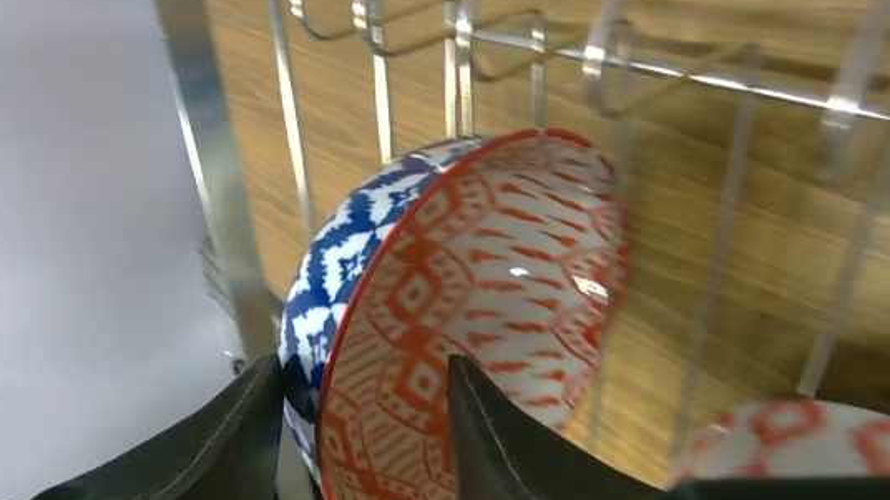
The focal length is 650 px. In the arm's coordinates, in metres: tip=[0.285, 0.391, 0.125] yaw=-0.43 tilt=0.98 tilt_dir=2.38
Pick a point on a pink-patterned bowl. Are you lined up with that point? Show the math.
Pink-patterned bowl: at (497, 271)
Going straight down, the gripper lands at: (421, 344)
Gap right in the image ≈ 0.001 m
Gap up in the image ≈ 0.012 m
Image right, in the arm's axes = (cos(yaw), sin(yaw)) = (cos(-0.43), sin(-0.43)) = (0.909, -0.417)
Image up, in the arm's axes = (-sin(yaw), cos(yaw)) = (0.417, 0.909)
Move = gap right × image right + gap up × image up = 0.001 × (0.909, -0.417) + 0.012 × (0.417, 0.909) = (0.006, 0.010) m
New position = tip + move = (0.285, 0.391) + (0.006, 0.010) = (0.291, 0.401) m
Distance to move = √(0.006² + 0.010²) = 0.012 m
Lined up (within 0.02 m)? 0.012 < 0.02, so yes
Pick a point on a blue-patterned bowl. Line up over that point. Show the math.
Blue-patterned bowl: at (342, 248)
Going straight down, the gripper lands at: (421, 344)
Gap right in the image ≈ -0.011 m
Gap up in the image ≈ 0.027 m
Image right, in the arm's axes = (cos(yaw), sin(yaw)) = (cos(-0.43), sin(-0.43)) = (0.909, -0.417)
Image up, in the arm's axes = (-sin(yaw), cos(yaw)) = (0.417, 0.909)
Move = gap right × image right + gap up × image up = -0.011 × (0.909, -0.417) + 0.027 × (0.417, 0.909) = (0.001, 0.029) m
New position = tip + move = (0.285, 0.391) + (0.001, 0.029) = (0.286, 0.420) m
Distance to move = √(0.001² + 0.029²) = 0.029 m
Lined up to begin with (within 0.02 m)? 0.029 ≥ 0.02, so no
